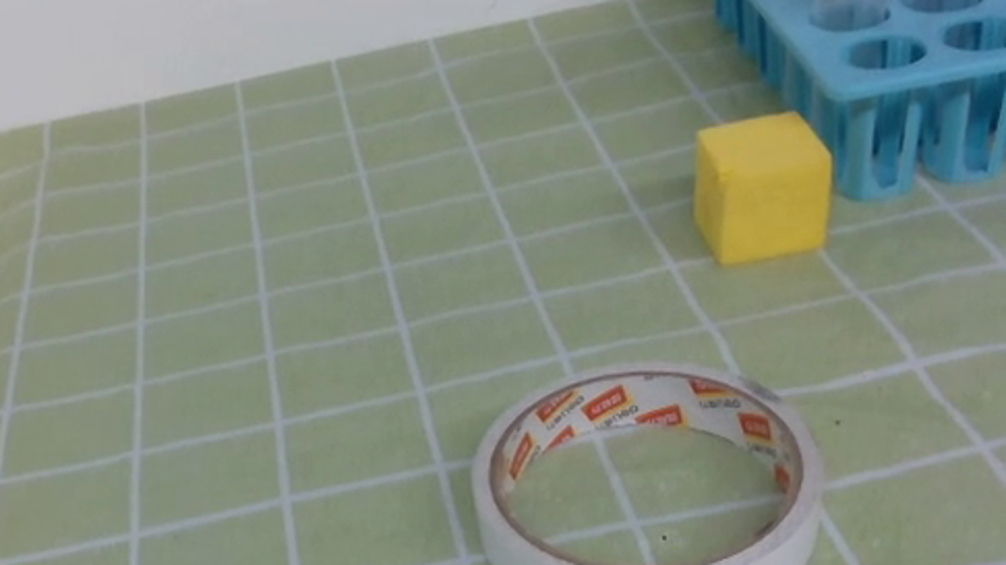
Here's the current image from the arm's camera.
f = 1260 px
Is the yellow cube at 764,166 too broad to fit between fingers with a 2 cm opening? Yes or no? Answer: yes
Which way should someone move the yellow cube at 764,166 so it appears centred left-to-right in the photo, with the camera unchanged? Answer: left
